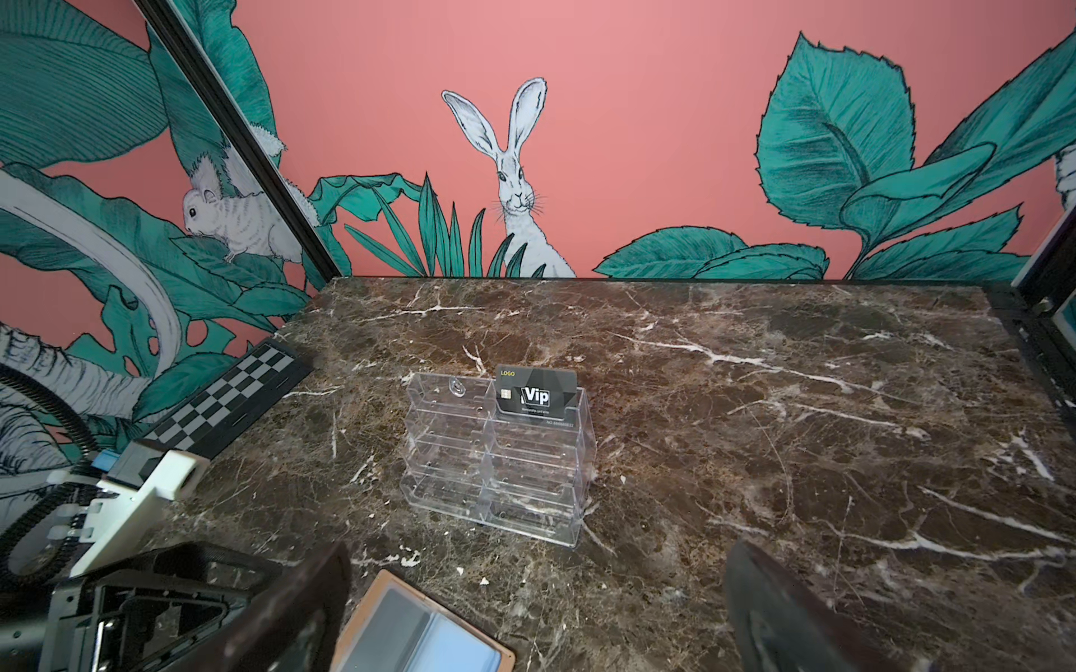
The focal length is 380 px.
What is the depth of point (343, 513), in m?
0.44
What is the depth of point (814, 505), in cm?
33.3
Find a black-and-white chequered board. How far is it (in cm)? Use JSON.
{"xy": [218, 411], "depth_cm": 57.3}
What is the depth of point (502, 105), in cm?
55.2
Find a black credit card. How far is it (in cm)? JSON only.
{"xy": [536, 393], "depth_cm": 37.4}
